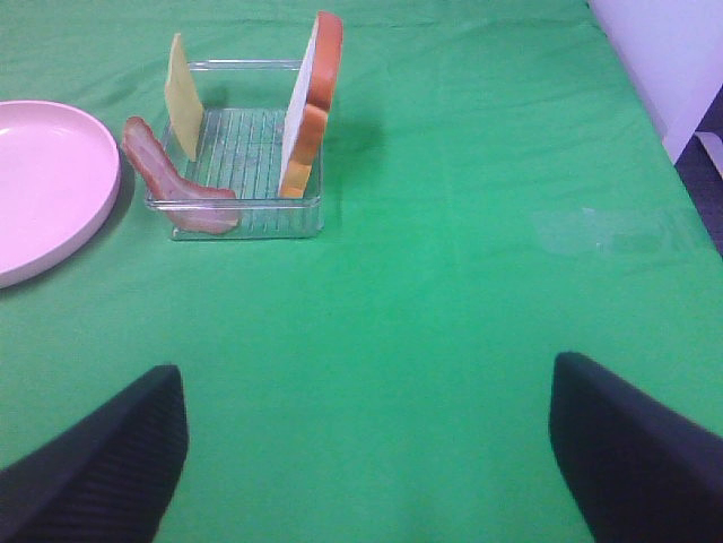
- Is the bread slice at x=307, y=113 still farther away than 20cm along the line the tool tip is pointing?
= yes
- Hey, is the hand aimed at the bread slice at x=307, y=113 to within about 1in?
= no
